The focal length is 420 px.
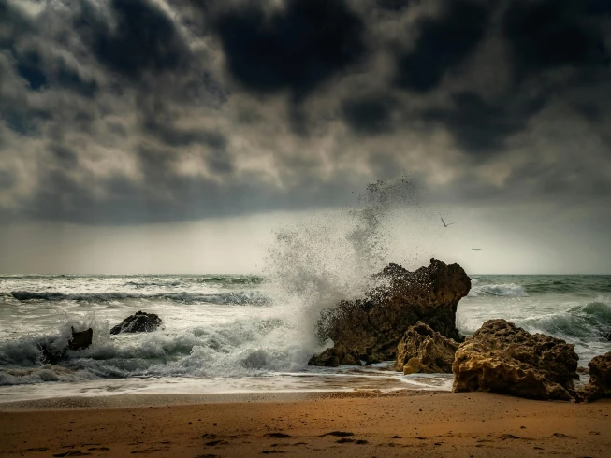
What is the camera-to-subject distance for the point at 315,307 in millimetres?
10622

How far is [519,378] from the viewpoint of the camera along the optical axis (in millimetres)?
5808

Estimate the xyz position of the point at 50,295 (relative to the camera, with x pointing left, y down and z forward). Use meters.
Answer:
(16.34, 4.33, 26.27)

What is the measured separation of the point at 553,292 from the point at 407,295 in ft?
94.1

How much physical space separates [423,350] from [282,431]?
497 cm

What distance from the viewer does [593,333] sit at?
15856 millimetres

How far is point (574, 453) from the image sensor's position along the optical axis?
341 centimetres

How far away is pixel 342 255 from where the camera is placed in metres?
11.2

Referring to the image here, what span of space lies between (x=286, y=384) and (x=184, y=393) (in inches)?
71.1

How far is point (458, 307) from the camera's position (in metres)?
23.0

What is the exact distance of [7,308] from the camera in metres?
19.0

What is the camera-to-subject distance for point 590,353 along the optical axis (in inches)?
456

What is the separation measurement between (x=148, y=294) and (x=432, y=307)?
23184mm

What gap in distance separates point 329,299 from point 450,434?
6609mm

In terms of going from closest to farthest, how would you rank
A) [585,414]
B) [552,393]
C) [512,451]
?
[512,451] → [585,414] → [552,393]

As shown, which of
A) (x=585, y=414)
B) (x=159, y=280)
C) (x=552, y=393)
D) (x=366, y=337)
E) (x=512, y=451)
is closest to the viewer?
(x=512, y=451)

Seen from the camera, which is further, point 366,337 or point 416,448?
point 366,337

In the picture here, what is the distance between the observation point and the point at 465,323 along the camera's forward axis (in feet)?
50.4

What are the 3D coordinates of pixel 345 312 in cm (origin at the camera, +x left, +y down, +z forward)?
(-95, 202, 1022)

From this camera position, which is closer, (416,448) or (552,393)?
(416,448)

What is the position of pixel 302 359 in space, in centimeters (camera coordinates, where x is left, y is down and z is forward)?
(8, 292, 943)

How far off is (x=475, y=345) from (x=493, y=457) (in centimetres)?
351
